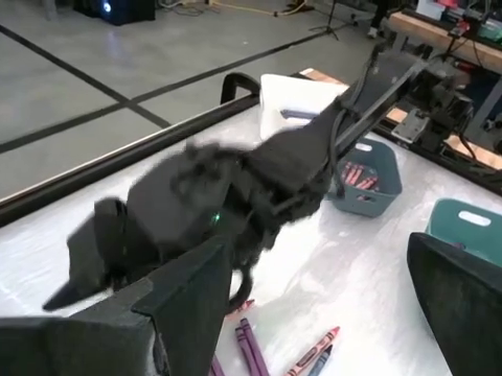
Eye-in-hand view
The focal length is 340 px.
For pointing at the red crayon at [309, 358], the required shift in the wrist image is down.
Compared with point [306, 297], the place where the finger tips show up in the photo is higher.
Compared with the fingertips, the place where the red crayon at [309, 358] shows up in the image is lower.
